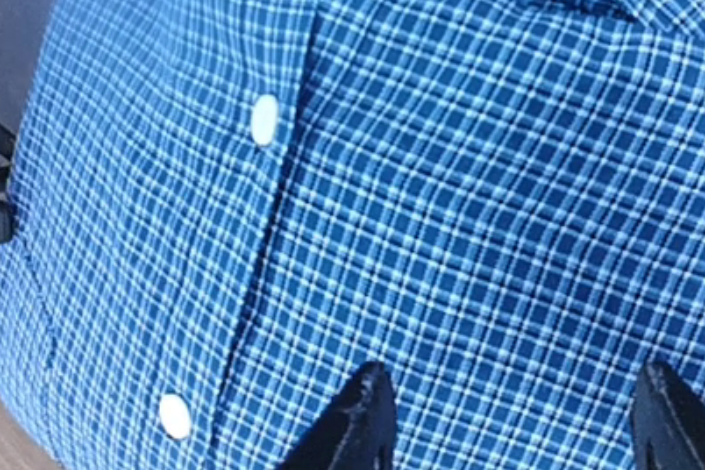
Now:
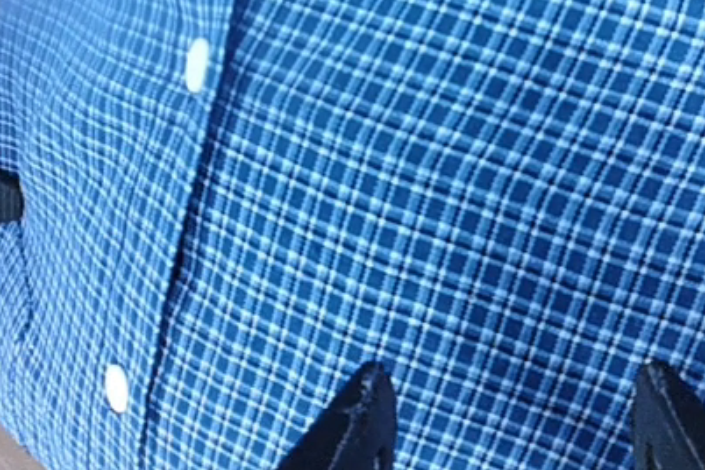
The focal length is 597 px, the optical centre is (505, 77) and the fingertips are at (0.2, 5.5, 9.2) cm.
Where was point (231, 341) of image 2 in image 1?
[297, 372]
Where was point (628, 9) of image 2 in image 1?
[663, 87]
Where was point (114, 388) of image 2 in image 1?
[172, 416]
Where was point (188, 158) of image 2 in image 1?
[259, 206]
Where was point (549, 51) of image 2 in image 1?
[593, 122]
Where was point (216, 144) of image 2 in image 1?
[284, 194]
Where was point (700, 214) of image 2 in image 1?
out of view
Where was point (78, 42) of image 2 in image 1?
[140, 82]
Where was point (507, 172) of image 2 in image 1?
[555, 227]
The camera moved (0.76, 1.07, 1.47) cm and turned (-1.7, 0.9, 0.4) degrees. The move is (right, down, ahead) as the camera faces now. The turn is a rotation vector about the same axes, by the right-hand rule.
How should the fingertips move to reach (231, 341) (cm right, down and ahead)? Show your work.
Same point in image 1: (297, 372)
Lens distortion: too large to triangulate
Depth ≈ 11.3 cm
Right of the camera ≈ -6.0 cm
Down from the camera ≈ 5.8 cm
From the fingertips = (right, down, depth) - fingertips = (-6.0, 5.8, 11.3) - (0.2, 5.5, 9.2) = (-6.2, 0.3, 2.1) cm
Is that point where the fingertips would close? no
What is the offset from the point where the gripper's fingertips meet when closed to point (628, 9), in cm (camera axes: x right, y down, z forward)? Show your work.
Same point in image 1: (663, 87)
Lens distortion: small
Corrected for the turn = (663, 87) rotated by (1.7, -0.9, -0.4) degrees = (653, 68)
Disparity in y = 68 - 9 = 59 px
Pixels from centre = 68 - 77 = -9 px
Depth = (focal length * move down - pixels from centre * move ahead) / disparity = (597 * 1.07 - (-9) * 1.47) / 59 = (638.79 - (-13.23)) / 59 = 652.02 / 59 = 11.1 cm
Right of the camera = (x - centre x) * depth / focal length = (628 - 505) * 11.1 / 597 = 2.3 cm
Down from the camera = (y - centre y) * depth / focal length = (9 - 77) * 11.1 / 597 = -1.3 cm
From the fingertips = (right, down, depth) - fingertips = (2.3, -1.3, 11.1) - (0.2, 5.5, 9.2) = (2.1, -6.8, 1.9) cm
Is that point where the fingertips would close? no
